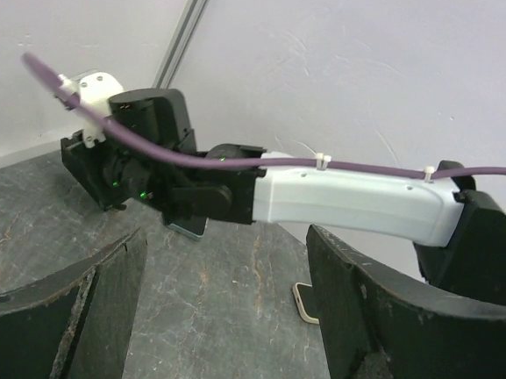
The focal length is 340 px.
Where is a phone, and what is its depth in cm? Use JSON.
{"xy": [304, 295], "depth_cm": 62.1}
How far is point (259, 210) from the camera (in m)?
0.326
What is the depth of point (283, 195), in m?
0.319
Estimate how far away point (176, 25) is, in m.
0.719
